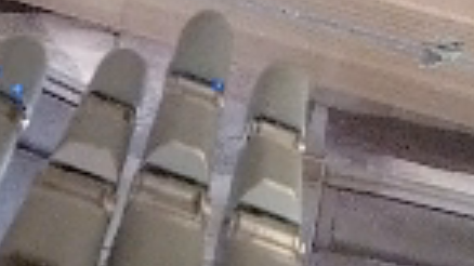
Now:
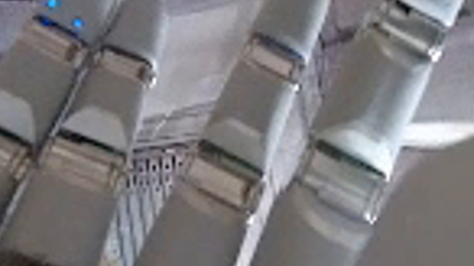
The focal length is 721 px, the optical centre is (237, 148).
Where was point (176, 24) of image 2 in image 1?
hidden
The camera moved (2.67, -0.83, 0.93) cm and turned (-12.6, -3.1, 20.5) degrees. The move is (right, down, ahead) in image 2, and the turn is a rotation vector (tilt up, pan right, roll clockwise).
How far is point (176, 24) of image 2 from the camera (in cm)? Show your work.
Same point in image 1: hidden, so can't triangulate
Estimated depth: about 64.2 cm
